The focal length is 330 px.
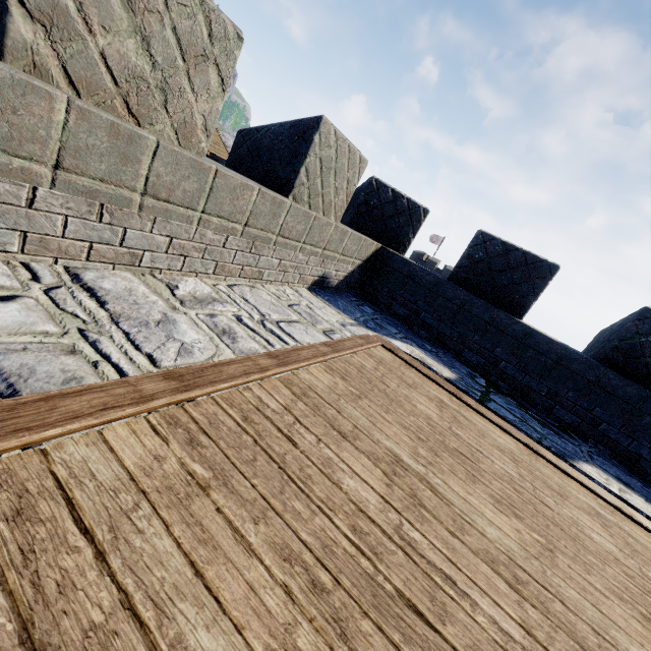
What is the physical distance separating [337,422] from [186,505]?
3.62 ft

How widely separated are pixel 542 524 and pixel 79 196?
376 cm

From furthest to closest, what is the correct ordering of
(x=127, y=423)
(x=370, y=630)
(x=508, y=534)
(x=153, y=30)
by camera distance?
1. (x=153, y=30)
2. (x=508, y=534)
3. (x=127, y=423)
4. (x=370, y=630)

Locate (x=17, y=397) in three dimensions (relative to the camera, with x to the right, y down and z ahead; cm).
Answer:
(-116, 27, 122)

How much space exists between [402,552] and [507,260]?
5.07m

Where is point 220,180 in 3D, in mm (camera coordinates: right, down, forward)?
(-901, -1240, 2785)

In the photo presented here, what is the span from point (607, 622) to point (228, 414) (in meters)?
2.25

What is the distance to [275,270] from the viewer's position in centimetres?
406

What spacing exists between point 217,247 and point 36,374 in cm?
204

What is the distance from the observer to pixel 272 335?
2.84m

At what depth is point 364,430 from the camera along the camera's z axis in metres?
2.21

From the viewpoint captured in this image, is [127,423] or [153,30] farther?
[153,30]

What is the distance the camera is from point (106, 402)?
1382 mm

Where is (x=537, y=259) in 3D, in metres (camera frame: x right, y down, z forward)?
(3.31, -1.02, 5.08)

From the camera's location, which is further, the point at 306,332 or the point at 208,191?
the point at 306,332

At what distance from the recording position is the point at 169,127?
252cm

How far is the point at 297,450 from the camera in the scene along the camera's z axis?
1.73m

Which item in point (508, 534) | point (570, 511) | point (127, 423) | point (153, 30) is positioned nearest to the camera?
point (127, 423)

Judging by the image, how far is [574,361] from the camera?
4.71 meters

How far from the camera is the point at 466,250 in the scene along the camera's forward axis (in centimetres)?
559

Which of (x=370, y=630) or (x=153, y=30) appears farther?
(x=153, y=30)

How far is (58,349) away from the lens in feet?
5.13

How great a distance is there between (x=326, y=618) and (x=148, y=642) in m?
0.54
